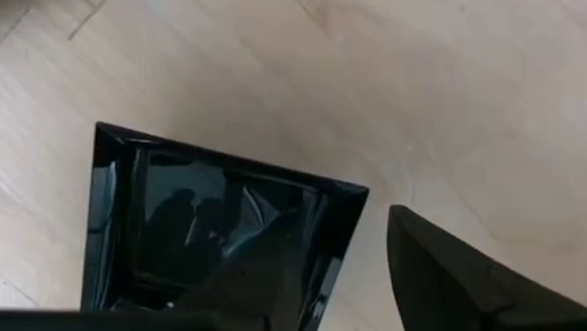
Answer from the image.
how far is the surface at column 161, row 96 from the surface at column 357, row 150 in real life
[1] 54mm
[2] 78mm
1

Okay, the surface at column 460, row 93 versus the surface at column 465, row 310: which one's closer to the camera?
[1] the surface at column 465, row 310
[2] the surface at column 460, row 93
1

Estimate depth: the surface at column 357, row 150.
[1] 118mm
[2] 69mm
1

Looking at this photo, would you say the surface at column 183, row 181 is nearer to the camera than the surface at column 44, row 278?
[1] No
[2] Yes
2

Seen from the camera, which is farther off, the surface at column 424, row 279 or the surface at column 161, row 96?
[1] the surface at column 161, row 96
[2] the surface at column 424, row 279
1

